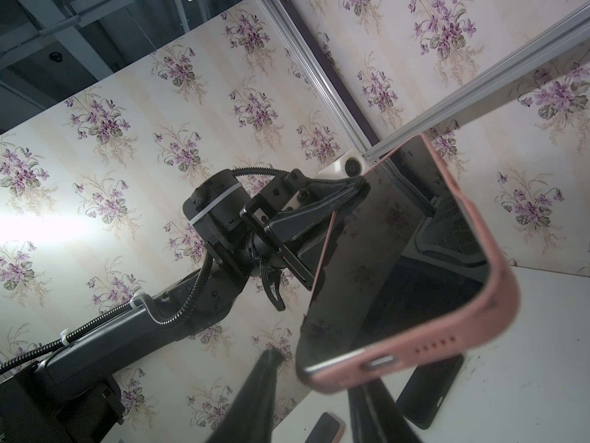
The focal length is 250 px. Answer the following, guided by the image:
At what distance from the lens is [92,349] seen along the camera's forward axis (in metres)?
0.291

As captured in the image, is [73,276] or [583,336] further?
[73,276]

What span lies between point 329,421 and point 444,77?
732 millimetres

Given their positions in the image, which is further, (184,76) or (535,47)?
(184,76)

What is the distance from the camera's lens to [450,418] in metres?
0.395

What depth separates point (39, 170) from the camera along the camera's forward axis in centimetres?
62.4

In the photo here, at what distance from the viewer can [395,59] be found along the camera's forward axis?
1.898 ft

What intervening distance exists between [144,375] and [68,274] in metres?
0.298

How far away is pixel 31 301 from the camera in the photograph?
0.615m

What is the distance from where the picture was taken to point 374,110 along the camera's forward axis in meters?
0.730

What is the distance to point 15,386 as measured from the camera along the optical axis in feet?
0.907

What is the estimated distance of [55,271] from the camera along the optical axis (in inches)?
24.63

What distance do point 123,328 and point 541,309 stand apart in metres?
0.657

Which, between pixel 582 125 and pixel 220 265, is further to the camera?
pixel 582 125

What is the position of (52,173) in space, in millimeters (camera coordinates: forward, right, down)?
(629, -579, -107)

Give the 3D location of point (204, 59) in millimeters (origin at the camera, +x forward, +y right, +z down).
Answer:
(704, -250, -423)

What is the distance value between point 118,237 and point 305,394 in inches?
25.52

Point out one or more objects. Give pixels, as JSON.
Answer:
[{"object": "case", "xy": [429, 347]}]
